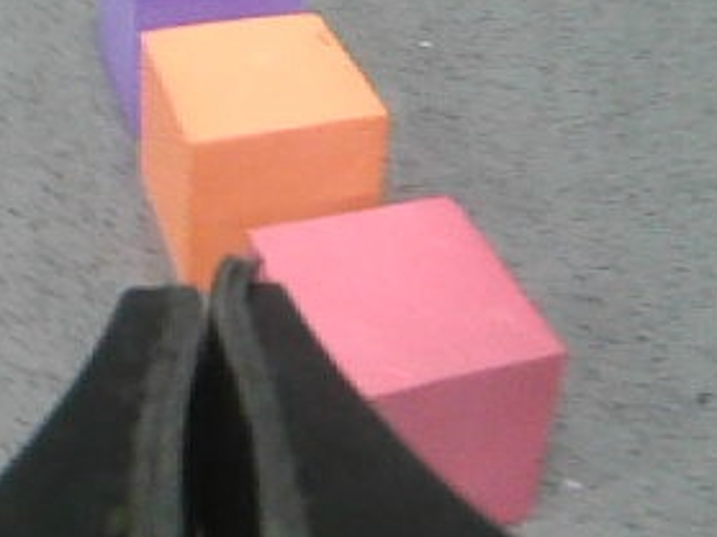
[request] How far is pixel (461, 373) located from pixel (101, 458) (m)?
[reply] Roughly 0.213 metres.
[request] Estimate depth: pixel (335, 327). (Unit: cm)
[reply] Roughly 30.2 centimetres.
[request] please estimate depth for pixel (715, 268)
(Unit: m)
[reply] Roughly 0.426 metres.
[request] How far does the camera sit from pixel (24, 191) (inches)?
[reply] Roughly 16.3 inches.
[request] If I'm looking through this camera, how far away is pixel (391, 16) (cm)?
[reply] Roughly 52.5 centimetres.
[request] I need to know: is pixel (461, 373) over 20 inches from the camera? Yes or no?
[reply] No.
